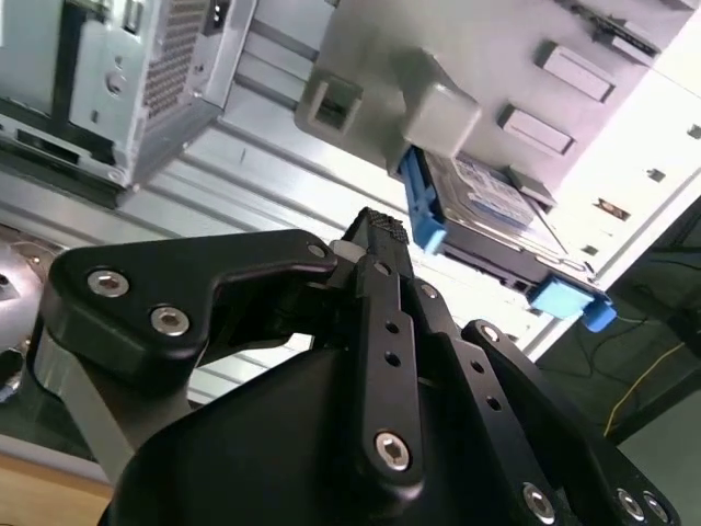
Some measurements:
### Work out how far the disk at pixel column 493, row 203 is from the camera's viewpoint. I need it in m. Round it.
About 0.27 m.

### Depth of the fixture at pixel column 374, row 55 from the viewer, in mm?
That's 311 mm.

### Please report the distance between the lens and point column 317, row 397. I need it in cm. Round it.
8 cm or so.

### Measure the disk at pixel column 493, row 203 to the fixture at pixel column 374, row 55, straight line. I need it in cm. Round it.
That's roughly 14 cm.

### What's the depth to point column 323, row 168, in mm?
Around 365 mm.

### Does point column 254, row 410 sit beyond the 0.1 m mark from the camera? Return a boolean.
false

